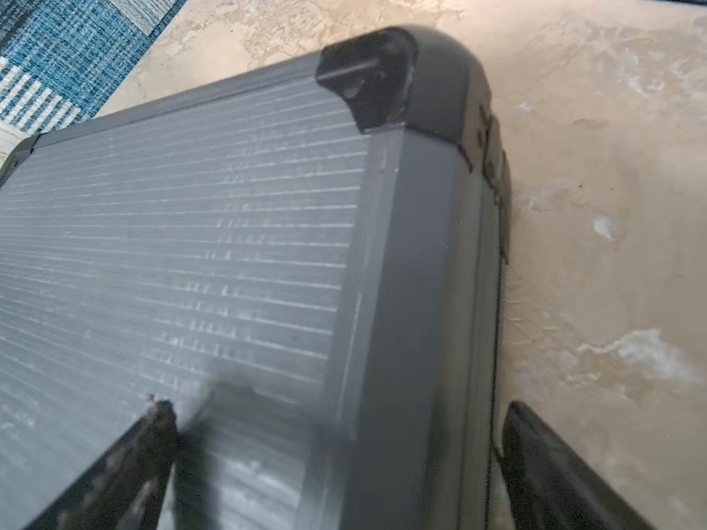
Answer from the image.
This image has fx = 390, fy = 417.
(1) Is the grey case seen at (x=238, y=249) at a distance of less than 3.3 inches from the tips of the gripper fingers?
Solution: yes
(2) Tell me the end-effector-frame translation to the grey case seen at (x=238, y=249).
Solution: left 1.3 inches, up 0.9 inches and forward 1.7 inches
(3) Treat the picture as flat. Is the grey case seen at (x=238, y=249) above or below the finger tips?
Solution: above
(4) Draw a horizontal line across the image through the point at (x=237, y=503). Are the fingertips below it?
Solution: no
